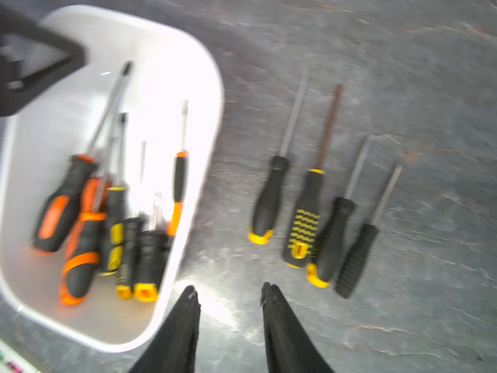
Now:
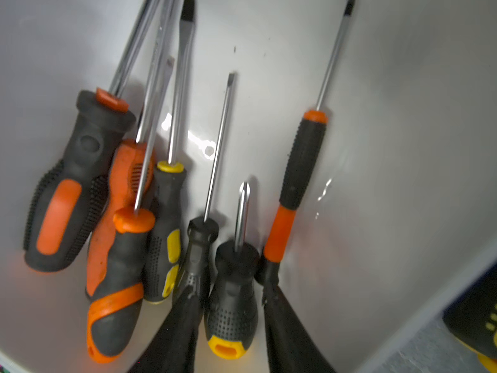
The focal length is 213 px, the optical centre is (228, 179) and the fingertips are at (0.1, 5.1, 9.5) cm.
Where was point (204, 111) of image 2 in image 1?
[132, 160]
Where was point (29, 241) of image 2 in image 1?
[37, 233]
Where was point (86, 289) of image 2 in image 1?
[65, 258]
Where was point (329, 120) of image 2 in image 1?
[187, 156]
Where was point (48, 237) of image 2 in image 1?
[46, 227]
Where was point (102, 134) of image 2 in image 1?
[81, 172]
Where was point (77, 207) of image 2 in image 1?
[64, 210]
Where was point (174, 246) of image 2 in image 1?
[117, 234]
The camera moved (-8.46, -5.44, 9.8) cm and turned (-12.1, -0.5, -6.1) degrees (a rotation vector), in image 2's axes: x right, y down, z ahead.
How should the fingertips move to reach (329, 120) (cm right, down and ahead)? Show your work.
In image 1: (187, 156)
Lens distortion: small
Without the rotation = (187, 156) rotated by (12.1, 0.5, 6.1) degrees = (192, 104)
Shift in x = 192 - 329 = -137 px
Pixels from centre = 192 - 228 = -36 px
Depth = (focal length * move right - pixels from centre * move ahead) / shift = (213 * (-8.46) - (-36) * 9.8) / (-137) = (-1801.98 - (-352.8)) / (-137) = -1449.18 / (-137) = 10.6 cm
Right of the camera ≈ 5.0 cm
Down from the camera ≈ -2.7 cm
From the fingertips = (right, down, depth) - fingertips = (5.0, -2.7, 10.6) - (0.1, 5.1, 9.5) = (4.9, -7.8, 1.1) cm
Between the fingers? no
